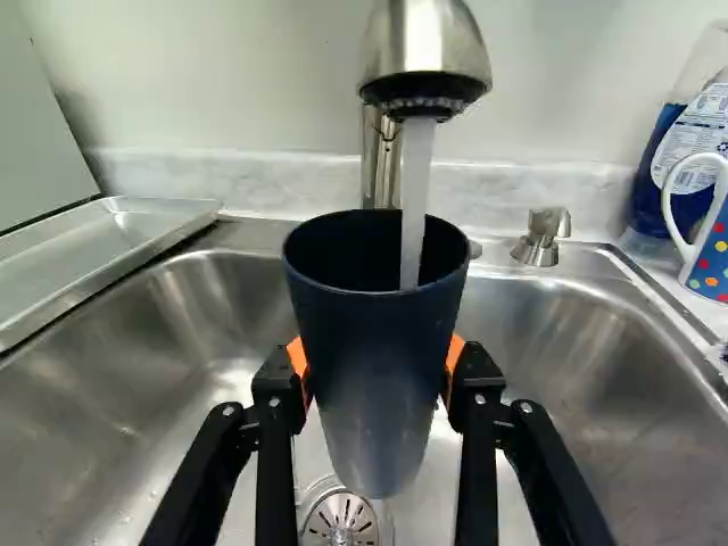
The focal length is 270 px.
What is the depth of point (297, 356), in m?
0.14
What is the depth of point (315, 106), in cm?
38.4
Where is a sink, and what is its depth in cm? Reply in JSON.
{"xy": [102, 398], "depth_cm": 27.9}
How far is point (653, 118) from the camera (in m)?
0.33
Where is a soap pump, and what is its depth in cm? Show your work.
Location: (537, 239)
Endpoints: (530, 265), (555, 207)
Size in pixels = sqrt((555 - 530)**2 + (265 - 207)**2) = 63 px
True size ~ 7.1 cm
Depth = focal length * true size / size in pixels = 270 * 7.1 / 63 = 30.4 cm
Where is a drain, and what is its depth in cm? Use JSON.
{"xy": [341, 521], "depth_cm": 30.2}
